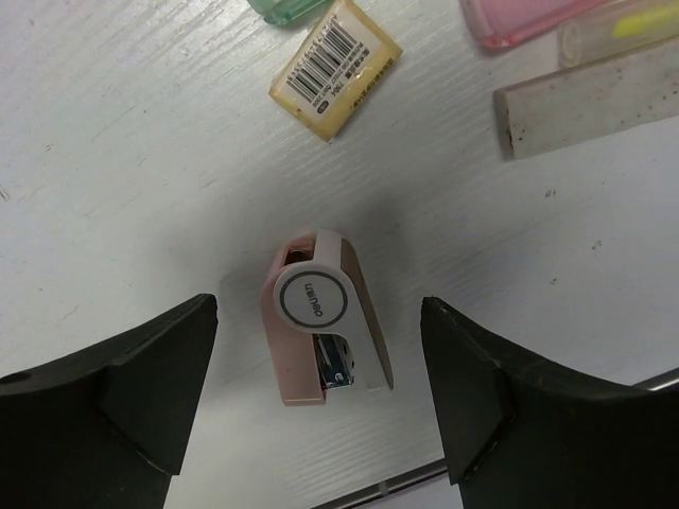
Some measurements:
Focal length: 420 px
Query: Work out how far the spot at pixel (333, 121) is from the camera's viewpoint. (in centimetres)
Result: 11.8 cm
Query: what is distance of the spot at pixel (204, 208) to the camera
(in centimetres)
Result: 14.4 cm
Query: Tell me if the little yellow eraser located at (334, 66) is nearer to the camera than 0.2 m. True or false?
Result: true
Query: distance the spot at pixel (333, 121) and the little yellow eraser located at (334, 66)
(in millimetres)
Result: 14 mm
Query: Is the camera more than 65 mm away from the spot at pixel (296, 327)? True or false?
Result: true
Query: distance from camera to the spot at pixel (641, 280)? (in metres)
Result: 0.153 m
